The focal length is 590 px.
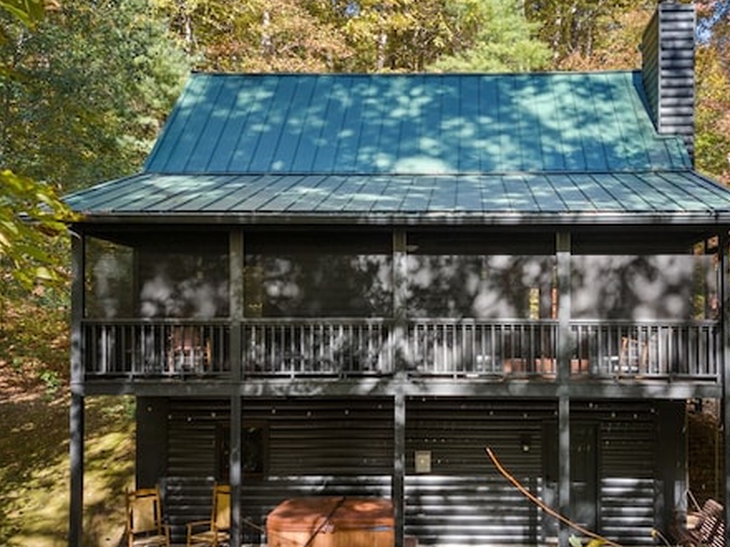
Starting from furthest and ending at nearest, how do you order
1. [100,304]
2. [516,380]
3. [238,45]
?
[238,45]
[100,304]
[516,380]

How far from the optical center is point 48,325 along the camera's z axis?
59.1ft

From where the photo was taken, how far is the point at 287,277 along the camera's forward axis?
11942 mm

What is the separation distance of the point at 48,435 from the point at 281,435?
7956 millimetres

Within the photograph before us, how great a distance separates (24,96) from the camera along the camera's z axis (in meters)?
15.8

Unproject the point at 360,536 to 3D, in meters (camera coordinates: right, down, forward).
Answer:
(-0.06, 4.45, 9.82)

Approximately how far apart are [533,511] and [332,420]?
14.4ft

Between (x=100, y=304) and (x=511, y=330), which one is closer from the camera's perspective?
(x=511, y=330)

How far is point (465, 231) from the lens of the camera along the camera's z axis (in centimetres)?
1129

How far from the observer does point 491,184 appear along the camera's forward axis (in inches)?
437

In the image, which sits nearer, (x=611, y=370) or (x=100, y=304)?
(x=611, y=370)

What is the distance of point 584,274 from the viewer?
11.0 metres

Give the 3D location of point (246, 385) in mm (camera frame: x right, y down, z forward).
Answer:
(-1949, 1877, 10009)

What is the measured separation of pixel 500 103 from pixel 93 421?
45.4 ft

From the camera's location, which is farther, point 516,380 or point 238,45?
point 238,45

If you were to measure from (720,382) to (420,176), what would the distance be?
6.57 metres

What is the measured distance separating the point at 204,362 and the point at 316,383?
263 cm

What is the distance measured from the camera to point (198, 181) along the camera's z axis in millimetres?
11881

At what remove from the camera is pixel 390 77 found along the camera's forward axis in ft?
47.2

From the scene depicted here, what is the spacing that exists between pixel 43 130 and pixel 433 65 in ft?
47.9

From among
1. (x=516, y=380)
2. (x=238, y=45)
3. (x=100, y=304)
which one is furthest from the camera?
(x=238, y=45)

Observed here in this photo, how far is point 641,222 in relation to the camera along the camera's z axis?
900 centimetres

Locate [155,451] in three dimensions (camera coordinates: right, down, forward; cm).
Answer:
(-412, 355, 1202)
